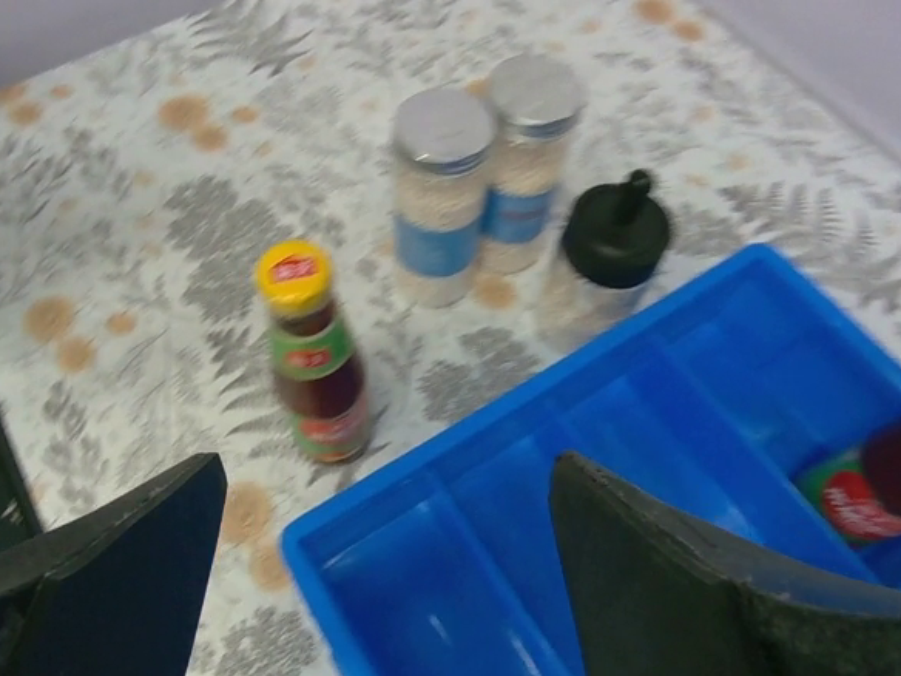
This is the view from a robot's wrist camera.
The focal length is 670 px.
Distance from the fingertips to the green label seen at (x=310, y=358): 0.173 metres.
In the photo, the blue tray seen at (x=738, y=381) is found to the right of the gripper.
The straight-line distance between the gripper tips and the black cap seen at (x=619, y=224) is 0.290 metres.
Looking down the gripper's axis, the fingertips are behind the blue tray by 0.210 metres.
